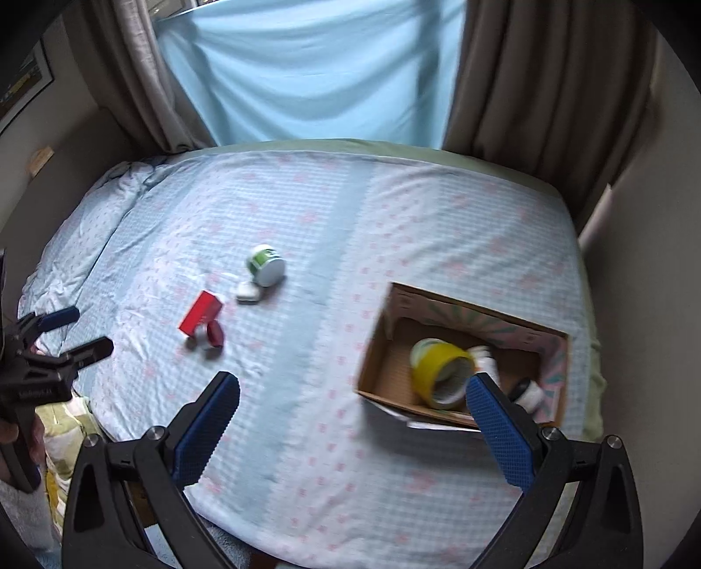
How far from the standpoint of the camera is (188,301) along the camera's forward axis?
542mm

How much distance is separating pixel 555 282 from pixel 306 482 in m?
0.630

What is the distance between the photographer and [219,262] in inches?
22.83

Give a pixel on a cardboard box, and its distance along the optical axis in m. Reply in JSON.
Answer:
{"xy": [381, 345], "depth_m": 0.414}

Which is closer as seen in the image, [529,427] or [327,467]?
[529,427]

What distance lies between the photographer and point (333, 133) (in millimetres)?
956

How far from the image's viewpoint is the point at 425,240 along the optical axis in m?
0.545

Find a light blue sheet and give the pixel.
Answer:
[306,66]

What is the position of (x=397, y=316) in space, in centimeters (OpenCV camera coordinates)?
(8.2, 3.1, 45.7)

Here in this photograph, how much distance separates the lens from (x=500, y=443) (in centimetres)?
7.5

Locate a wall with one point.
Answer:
[649,307]

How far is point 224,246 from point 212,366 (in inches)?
11.68

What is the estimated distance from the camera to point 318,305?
509 mm

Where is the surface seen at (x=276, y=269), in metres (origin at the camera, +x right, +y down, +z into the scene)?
(-0.147, -0.058, 0.518)

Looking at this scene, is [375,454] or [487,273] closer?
[375,454]

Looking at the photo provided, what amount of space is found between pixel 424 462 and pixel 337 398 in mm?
182

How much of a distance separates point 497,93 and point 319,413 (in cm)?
87.6

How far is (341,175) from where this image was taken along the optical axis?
0.665 m

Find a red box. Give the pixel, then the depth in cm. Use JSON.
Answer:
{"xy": [200, 313], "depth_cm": 48.3}

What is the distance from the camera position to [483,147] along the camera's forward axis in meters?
0.662

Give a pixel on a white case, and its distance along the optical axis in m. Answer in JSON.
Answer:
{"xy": [249, 293], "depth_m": 0.517}

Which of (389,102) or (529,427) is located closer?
(529,427)
